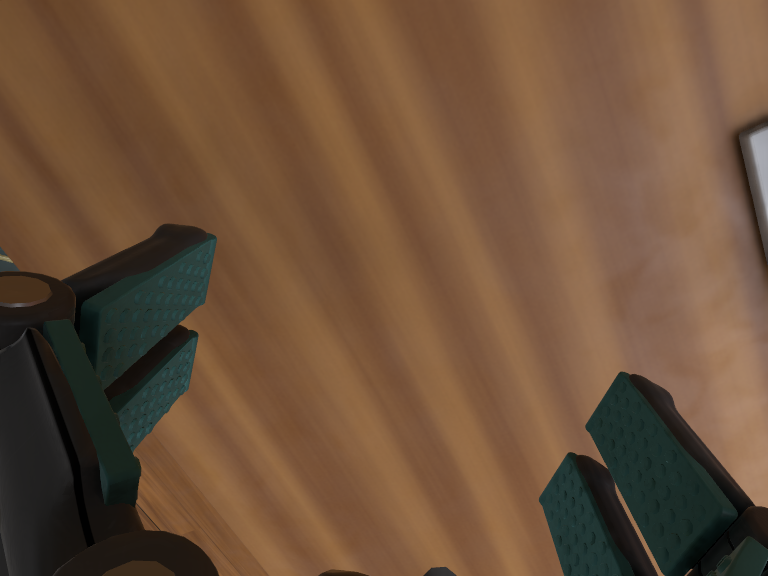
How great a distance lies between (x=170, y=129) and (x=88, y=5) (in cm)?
5.9

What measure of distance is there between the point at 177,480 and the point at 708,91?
1.530m

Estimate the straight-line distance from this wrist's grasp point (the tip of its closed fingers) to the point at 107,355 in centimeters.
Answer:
7.3

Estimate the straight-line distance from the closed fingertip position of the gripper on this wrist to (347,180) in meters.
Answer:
0.123

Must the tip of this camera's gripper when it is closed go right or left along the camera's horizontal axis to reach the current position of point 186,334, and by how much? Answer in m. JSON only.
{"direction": "left", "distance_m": 0.057}

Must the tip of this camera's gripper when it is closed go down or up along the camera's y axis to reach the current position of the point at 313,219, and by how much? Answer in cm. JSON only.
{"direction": "up", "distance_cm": 6.1}

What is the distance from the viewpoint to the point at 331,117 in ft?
0.709

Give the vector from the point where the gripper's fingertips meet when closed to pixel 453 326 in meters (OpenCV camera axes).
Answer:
(0.035, -0.005, 0.119)

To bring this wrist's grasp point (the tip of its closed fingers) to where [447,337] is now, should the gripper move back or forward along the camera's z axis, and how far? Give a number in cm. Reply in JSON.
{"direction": "forward", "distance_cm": 12.2}

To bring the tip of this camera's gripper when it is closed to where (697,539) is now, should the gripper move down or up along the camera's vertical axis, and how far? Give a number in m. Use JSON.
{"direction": "down", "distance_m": 0.022}

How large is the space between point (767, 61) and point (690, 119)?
0.112ft

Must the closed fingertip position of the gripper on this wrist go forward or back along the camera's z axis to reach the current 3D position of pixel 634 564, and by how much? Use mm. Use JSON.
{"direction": "back", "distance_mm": 27}

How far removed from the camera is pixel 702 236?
0.736 feet

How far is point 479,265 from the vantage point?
0.782 ft

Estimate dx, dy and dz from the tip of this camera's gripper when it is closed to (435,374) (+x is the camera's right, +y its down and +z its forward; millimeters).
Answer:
(27, 23, 132)

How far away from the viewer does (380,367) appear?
0.873 feet

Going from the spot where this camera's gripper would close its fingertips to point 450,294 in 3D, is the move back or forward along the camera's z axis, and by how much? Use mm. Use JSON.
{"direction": "forward", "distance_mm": 112}

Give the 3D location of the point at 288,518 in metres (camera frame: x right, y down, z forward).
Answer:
(-0.065, 0.157, 0.318)

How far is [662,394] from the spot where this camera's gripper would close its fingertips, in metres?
0.069

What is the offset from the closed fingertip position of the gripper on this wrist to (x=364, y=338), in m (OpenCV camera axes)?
(-0.014, 0.002, 0.126)
